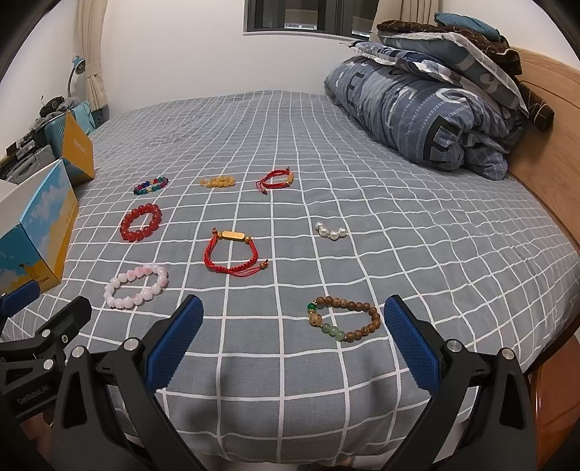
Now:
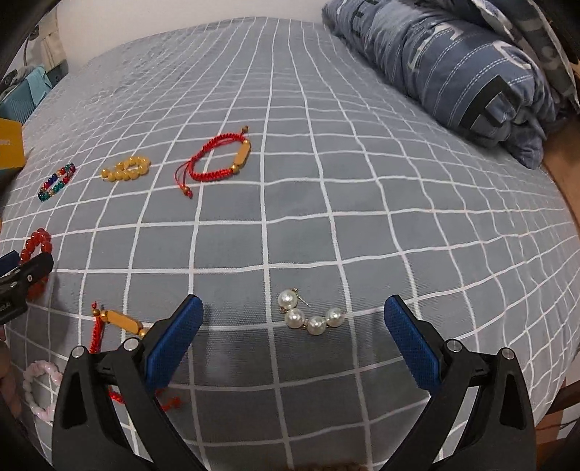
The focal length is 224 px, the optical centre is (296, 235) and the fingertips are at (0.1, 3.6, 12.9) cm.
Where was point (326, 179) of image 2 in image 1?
[334, 188]
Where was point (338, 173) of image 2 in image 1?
[340, 186]
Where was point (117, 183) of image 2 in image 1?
[213, 188]
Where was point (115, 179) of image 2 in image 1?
[212, 186]
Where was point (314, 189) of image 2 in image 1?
[328, 192]
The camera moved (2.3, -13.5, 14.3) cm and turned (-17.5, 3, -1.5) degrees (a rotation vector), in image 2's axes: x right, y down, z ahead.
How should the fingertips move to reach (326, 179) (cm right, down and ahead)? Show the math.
Match in image 1: (334, 188)
Lens distortion: small
Corrected for the turn = (334, 188) rotated by (17.5, -3, 1.5) degrees = (328, 111)
Parallax in y = 111 - 179 = -68 px
Pixels from centre = 111 - 235 = -124 px
Depth = (focal length · move down - pixels from centre · move ahead) / parallax = (224 · (-13.5) - (-124) · 14.3) / (-68) = (-3024 - (-1773.2)) / (-68) = -1250.8 / (-68) = 18.4 cm
Right of the camera ≈ 2.6 cm
Down from the camera ≈ -4.8 cm
Offset = (right, down, depth) - fingertips = (2.6, -4.8, 18.4) - (0.1, 3.6, 12.9) = (2.5, -8.4, 5.5) cm
Is that point where the fingertips would close? no
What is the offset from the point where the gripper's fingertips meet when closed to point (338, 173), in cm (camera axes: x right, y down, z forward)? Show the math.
Match in image 1: (340, 186)
Lens distortion: small
Corrected for the turn = (340, 186) rotated by (17.5, -3, 1.5) degrees = (335, 109)
Parallax in y = 109 - 173 = -64 px
Pixels from centre = 109 - 235 = -126 px
Depth = (focal length · move down - pixels from centre · move ahead) / parallax = (224 · (-13.5) - (-126) · 14.3) / (-64) = (-3024 - (-1801.8)) / (-64) = -1222.2 / (-64) = 19.1 cm
Right of the camera ≈ 3.8 cm
Down from the camera ≈ -5.5 cm
Offset = (right, down, depth) - fingertips = (3.8, -5.5, 19.1) - (0.1, 3.6, 12.9) = (3.7, -9.1, 6.2) cm
Is that point where the fingertips would close? no
